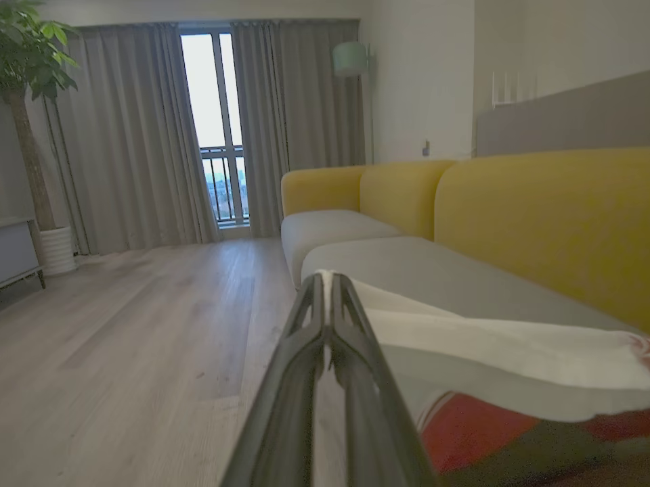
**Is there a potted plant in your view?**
Yes, on the left

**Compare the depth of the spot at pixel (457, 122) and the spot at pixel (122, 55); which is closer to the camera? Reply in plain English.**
That would be the spot at pixel (457, 122).

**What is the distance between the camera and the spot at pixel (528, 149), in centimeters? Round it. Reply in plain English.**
Maybe 134 centimetres.

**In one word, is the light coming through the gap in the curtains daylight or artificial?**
Daylight

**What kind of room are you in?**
A living room

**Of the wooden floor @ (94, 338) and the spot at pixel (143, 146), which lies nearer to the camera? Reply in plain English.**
The wooden floor @ (94, 338), by the look of it.

